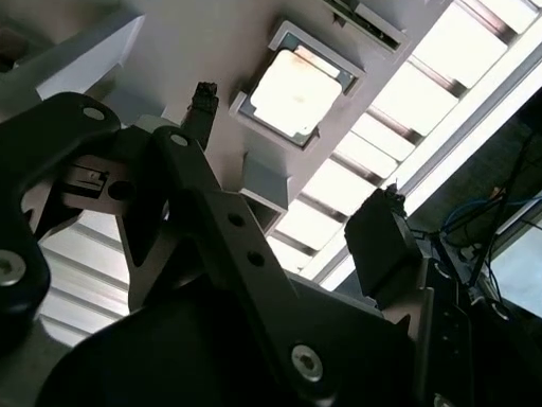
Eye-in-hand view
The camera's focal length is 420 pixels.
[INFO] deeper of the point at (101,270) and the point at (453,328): point at (101,270)
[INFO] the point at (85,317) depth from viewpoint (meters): 0.385
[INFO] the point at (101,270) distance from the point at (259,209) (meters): 0.158
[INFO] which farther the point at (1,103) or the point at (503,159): point at (503,159)
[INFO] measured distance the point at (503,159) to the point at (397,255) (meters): 1.325
